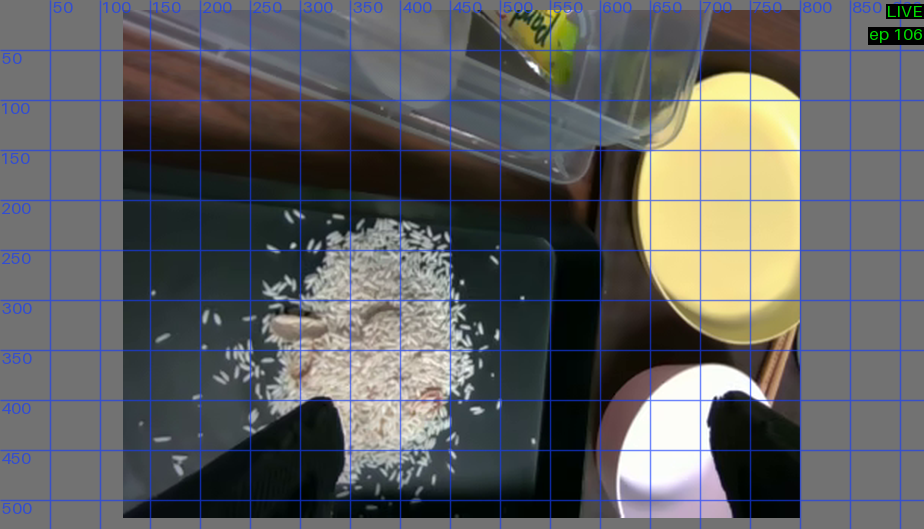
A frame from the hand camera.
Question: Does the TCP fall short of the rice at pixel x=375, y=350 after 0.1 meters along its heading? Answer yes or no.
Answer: Yes

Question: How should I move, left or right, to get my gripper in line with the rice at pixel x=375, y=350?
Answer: Left

